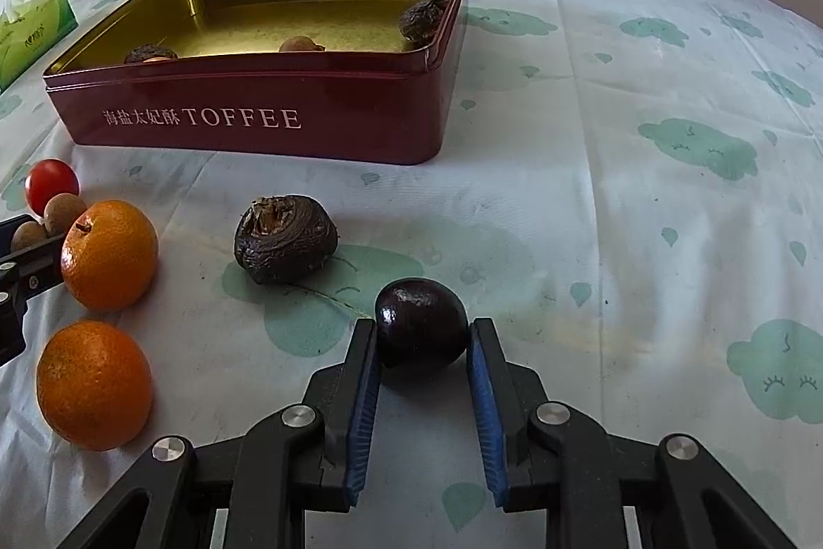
If each half of the frame held a separate inventory, which half's inventory, right or left, would contain the dark chestnut-like fruit at pixel x=285, y=235?

left

If the dark chestnut-like fruit at pixel x=285, y=235 is to end up where the dark round fruit at pixel x=423, y=321 is now, must it go left or right in the camera view?

right

Were the red tomato at pixel x=51, y=178 swapped with the dark round fruit at pixel x=423, y=321, would the red tomato at pixel x=51, y=178 move toward the left side of the frame?

no

